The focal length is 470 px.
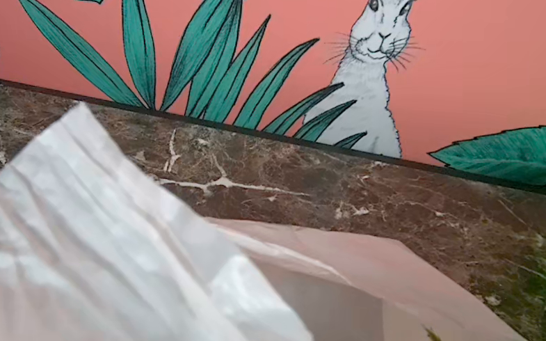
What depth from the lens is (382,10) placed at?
1.789 feet

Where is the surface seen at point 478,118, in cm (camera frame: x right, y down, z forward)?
(25.2, -5.7, 62.3)

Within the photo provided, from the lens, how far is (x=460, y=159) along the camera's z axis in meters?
0.663

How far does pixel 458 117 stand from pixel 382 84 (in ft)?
0.356

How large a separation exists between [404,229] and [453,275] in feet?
0.230

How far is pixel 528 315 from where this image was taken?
1.631 ft

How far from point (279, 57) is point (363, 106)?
124 millimetres

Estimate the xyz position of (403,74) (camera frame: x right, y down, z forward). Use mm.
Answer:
(152, -104, 591)

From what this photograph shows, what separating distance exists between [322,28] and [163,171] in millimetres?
238

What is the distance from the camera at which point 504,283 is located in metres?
0.520

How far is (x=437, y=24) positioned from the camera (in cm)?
55.4

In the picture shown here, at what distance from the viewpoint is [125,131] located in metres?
0.572

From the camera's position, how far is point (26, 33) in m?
0.577

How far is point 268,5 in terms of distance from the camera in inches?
21.50

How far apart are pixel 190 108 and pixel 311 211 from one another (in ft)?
0.725

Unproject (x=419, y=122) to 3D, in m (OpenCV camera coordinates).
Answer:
(0.184, -0.053, 0.632)

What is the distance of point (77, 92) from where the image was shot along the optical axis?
2.054 feet
